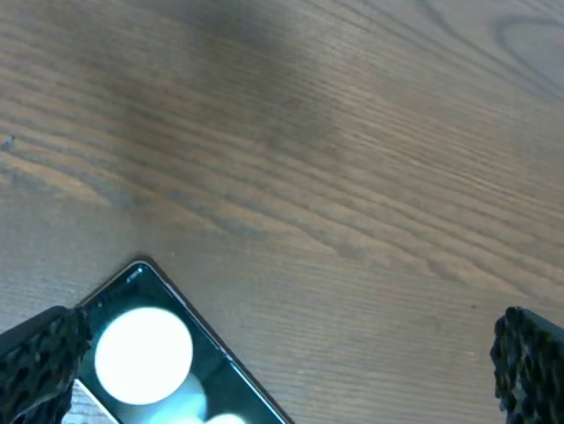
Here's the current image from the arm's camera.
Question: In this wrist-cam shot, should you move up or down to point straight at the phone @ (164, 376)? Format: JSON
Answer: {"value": "down"}

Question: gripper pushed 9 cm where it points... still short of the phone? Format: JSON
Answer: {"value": true}

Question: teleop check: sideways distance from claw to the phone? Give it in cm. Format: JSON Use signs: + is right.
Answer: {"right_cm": -7.6}

